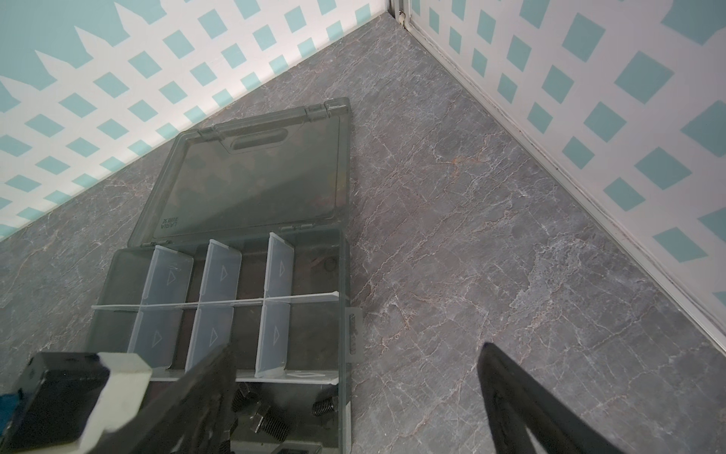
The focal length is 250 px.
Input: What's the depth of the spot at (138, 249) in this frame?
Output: It's 31.8 cm away.
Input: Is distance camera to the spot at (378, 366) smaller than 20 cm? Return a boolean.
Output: false
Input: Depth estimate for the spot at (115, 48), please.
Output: It's about 37.3 cm away.
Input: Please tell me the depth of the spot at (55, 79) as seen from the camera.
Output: Somewhere near 37.2 cm.
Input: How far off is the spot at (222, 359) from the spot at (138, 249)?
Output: Roughly 32.1 cm in a straight line.
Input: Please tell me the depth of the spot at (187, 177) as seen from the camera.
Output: The depth is 40.5 cm.
